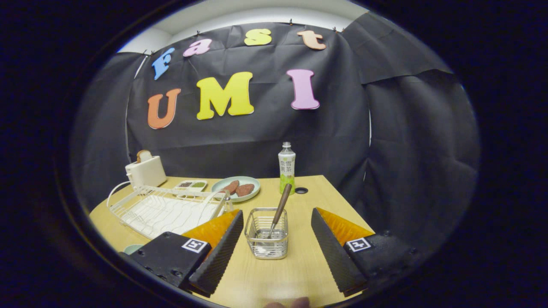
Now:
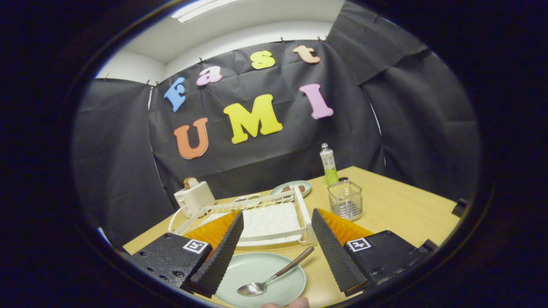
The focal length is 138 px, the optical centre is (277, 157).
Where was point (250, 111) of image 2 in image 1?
[223, 87]
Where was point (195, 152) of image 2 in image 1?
[161, 123]
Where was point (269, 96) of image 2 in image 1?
[249, 75]
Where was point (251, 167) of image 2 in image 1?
[208, 149]
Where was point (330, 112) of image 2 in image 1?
[316, 105]
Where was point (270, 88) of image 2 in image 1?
[254, 66]
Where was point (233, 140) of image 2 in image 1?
[199, 116]
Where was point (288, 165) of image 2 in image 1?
[247, 155]
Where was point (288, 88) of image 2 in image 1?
[275, 70]
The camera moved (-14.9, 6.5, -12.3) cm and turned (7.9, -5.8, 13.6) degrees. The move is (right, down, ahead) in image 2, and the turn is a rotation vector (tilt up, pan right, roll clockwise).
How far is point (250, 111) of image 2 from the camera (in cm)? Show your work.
In image 1: (223, 87)
Lens distortion: too large to triangulate
Depth by eye ≈ 88.2 cm
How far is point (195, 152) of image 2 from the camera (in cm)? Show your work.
In image 1: (161, 123)
Lens distortion: too large to triangulate
Depth by eye ≈ 87.5 cm
